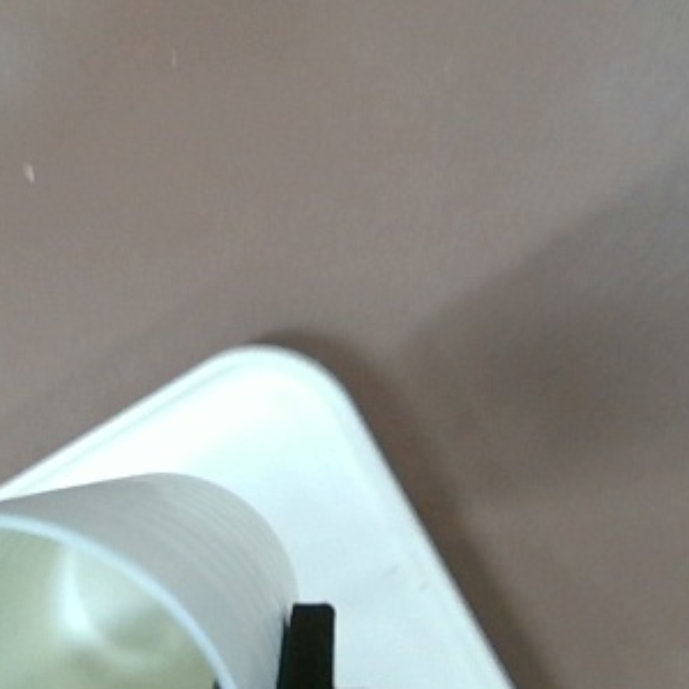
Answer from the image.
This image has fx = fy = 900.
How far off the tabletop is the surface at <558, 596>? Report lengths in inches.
0.0 inches
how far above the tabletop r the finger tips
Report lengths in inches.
4.7 inches
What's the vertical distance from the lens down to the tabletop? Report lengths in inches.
10.6 inches
